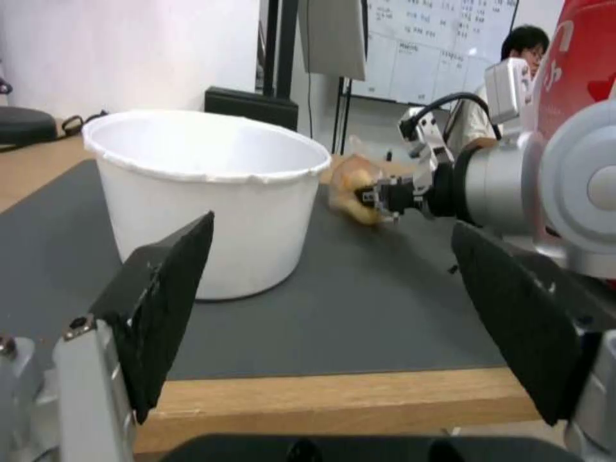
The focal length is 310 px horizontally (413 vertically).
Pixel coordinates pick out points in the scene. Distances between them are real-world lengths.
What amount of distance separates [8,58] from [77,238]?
0.586 m

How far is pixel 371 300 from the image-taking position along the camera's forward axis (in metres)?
0.346

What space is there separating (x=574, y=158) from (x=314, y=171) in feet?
0.672

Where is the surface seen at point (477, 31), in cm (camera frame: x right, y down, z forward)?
(155.2, -138.2, 284.1)

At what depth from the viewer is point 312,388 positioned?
24.3cm

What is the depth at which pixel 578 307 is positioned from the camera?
82 mm

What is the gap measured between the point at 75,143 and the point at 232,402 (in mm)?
578

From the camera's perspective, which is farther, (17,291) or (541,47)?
(541,47)

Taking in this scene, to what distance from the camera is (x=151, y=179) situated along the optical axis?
239mm

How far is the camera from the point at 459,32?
9.222ft

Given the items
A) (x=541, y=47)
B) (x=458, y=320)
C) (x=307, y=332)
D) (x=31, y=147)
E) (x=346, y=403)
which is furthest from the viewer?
(x=541, y=47)

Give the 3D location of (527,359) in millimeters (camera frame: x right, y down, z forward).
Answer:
(66, 29, 94)

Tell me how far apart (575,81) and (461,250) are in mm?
418

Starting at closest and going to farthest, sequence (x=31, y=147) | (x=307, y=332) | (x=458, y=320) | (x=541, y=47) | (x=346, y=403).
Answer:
(x=346, y=403) < (x=307, y=332) < (x=458, y=320) < (x=31, y=147) < (x=541, y=47)

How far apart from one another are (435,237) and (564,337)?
1.495 feet

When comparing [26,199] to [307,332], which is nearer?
[307,332]

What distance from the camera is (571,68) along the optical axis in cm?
39.5

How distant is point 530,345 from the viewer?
9.2cm

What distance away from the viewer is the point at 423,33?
2745mm

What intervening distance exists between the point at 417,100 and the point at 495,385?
2928 millimetres

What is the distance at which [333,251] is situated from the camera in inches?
16.40

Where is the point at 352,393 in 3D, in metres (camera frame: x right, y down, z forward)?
(0.035, 0.096, 0.247)

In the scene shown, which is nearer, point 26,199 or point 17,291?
point 17,291
